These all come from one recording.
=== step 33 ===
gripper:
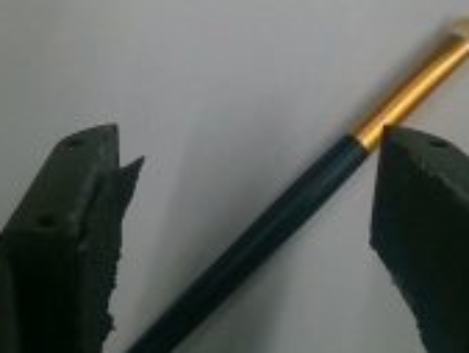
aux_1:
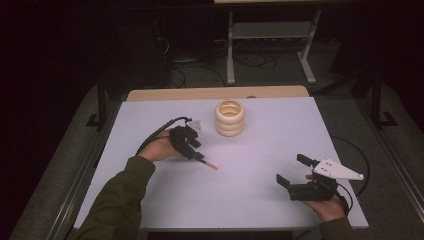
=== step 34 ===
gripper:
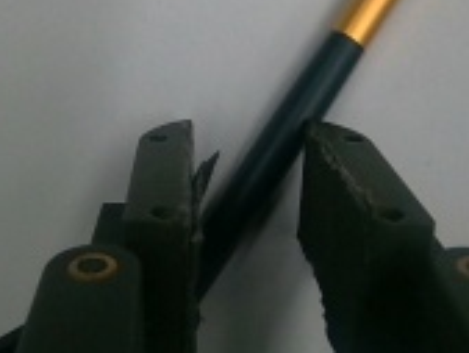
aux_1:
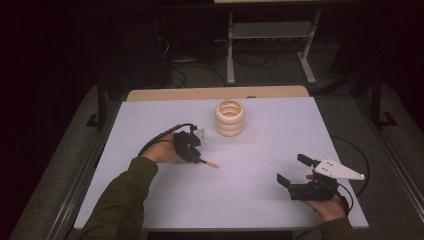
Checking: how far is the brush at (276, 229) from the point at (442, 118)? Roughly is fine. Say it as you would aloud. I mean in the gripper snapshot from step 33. Five centimetres.
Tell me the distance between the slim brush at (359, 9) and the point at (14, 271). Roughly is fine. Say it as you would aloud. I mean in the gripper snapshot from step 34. Eight centimetres.
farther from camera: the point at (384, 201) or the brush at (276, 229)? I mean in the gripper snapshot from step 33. The brush at (276, 229).
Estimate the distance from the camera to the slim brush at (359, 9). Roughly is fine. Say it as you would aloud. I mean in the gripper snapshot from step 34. Eleven centimetres.
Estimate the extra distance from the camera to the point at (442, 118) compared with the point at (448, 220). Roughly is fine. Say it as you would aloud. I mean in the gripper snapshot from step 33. Six centimetres.
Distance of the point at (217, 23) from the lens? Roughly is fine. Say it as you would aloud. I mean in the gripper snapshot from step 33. Fourteen centimetres.
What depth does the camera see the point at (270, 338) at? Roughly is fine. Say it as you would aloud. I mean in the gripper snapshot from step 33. Fourteen centimetres.
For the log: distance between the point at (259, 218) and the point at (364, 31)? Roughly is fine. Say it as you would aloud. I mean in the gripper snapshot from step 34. Four centimetres.
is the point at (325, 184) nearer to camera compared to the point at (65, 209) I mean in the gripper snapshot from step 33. No.
